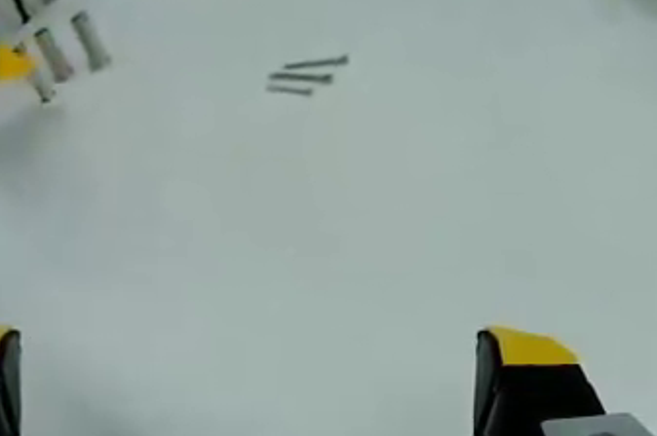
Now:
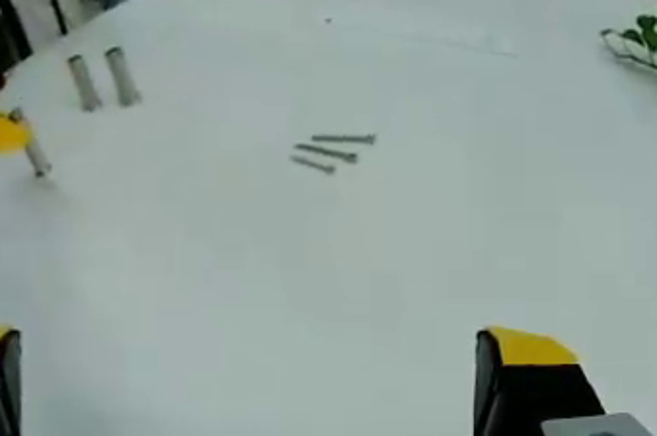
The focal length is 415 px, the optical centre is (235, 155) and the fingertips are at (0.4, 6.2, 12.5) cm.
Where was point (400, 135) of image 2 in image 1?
[372, 57]
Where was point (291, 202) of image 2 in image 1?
[271, 128]
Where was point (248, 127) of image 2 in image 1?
[220, 67]
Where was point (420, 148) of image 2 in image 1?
[394, 64]
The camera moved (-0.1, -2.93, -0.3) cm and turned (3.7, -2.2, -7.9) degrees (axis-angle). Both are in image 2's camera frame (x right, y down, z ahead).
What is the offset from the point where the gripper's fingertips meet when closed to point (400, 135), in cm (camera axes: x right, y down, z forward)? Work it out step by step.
Match in image 1: (372, 57)
Lens distortion: too large to triangulate
Depth ≈ 32.8 cm
Right of the camera ≈ 13.8 cm
Down from the camera ≈ -1.7 cm
From the fingertips = (right, down, depth) − fingertips = (13.8, -1.7, 32.8) − (0.4, 6.2, 12.5) = (13.4, -7.9, 20.3) cm
Between the fingers? no
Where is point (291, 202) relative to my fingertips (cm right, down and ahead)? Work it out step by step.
Match in image 1: (271, 128)
Lens distortion: small
With the camera's turn undone = (271, 128) rotated by (-3.7, 2.2, 7.9) degrees = (289, 161)
Shift in y = 161 − 202 = -41 px
Pixels from centre = 161 − 155 = 6 px
Depth = (focal length × move down − pixels from centre × move ahead) ÷ shift = (415 × (-2.93) − 6 × (-0.3)) ÷ (-41) = (-1215.95 − (-1.8)) ÷ (-41) = -1214.15 ÷ (-41) = 29.6 cm
Right of the camera = (x − centre x) × depth ÷ focal length = (291 − 235) × 29.6 ÷ 415 = 4.0 cm
Down from the camera = (y − centre y) × depth ÷ focal length = (202 − 155) × 29.6 ÷ 415 = 3.4 cm
From the fingertips = (right, down, depth) − fingertips = (4.0, 3.4, 29.6) − (0.4, 6.2, 12.5) = (3.6, -2.8, 17.1) cm
Between the fingers? no
